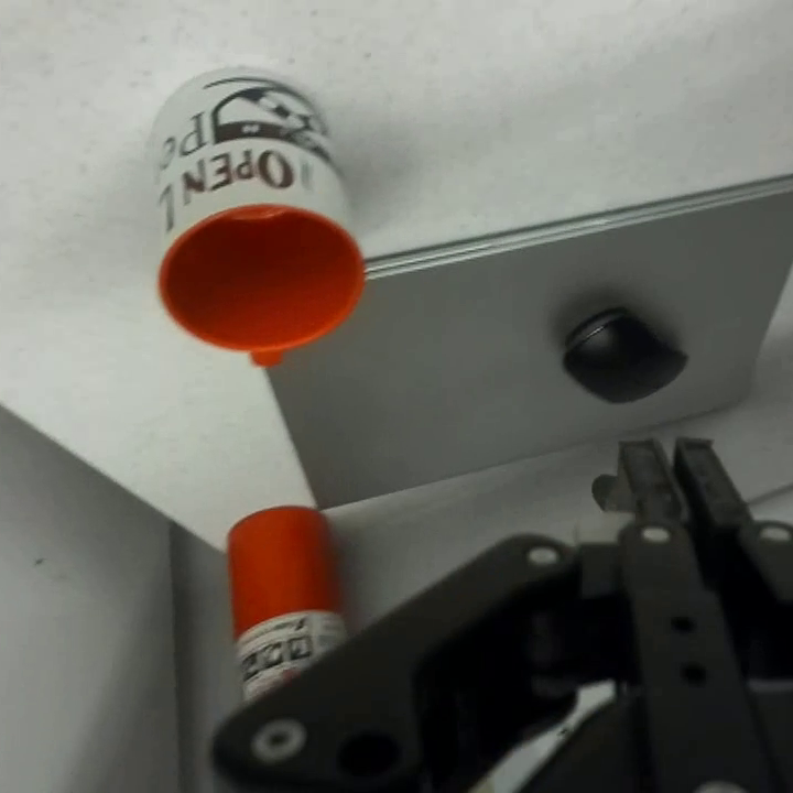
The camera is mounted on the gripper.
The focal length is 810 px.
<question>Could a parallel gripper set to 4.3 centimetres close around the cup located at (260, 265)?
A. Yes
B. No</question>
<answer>B</answer>
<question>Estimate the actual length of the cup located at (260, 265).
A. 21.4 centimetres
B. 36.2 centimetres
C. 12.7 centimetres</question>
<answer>C</answer>
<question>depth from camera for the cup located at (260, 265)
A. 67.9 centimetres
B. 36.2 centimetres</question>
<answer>B</answer>
